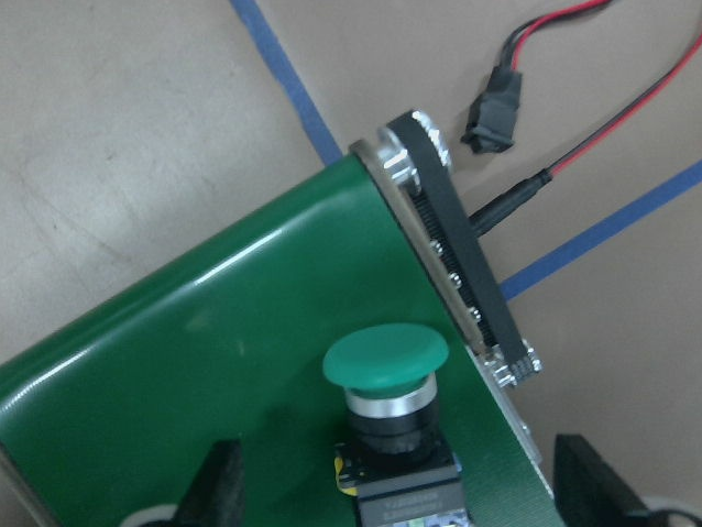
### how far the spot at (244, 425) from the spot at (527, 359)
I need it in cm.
11.4 cm

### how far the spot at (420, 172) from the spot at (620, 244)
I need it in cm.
15.3 cm

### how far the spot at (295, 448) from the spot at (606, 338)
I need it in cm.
18.7 cm

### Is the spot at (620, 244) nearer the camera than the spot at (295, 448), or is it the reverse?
the spot at (295, 448)

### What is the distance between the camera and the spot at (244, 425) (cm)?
18.2 cm

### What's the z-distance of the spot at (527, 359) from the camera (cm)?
20.8 cm

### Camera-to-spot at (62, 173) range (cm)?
24.1 cm

